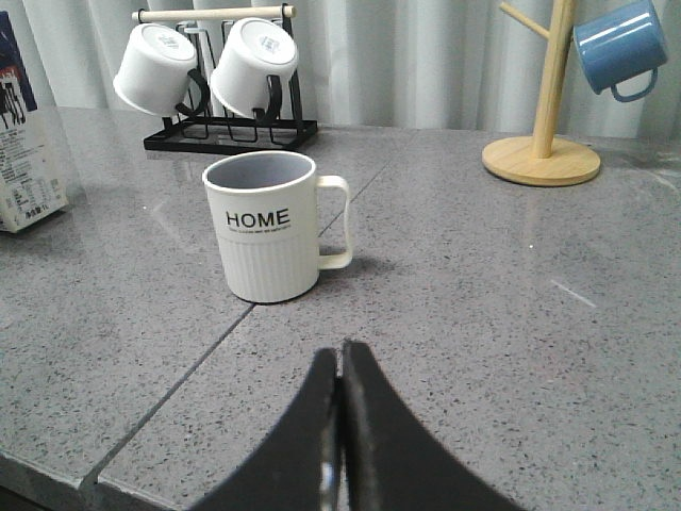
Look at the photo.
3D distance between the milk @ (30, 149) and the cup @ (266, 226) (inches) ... 12
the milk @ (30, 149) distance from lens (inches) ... 20
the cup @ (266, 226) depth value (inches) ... 14
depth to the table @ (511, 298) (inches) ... 15
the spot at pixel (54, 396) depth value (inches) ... 13
